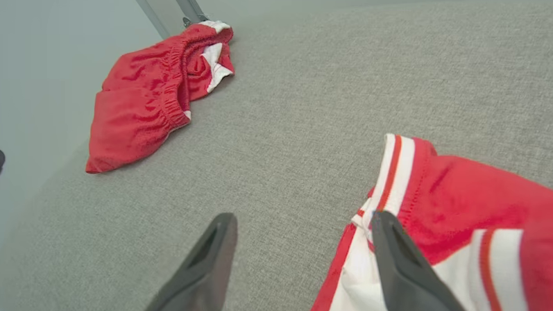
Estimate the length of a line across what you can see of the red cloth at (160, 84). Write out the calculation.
True span ≈ 21.6 cm
Edge pixels: (89, 145), (229, 27)
Span in the image = √((229 - 89)² + (145 - 27)²) = 183 px
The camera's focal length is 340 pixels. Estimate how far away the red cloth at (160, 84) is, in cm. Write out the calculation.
Depth = focal length · true span / span in the image = 340 · 21.6 / 183 = 40.1 cm
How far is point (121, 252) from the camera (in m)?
0.28
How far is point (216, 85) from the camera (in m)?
0.37
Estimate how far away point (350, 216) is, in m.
0.21
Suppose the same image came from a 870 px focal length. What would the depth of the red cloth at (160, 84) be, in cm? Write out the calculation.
Depth = focal length · true span / span in the image = 870 · 21.6 / 183 = 102.7 cm
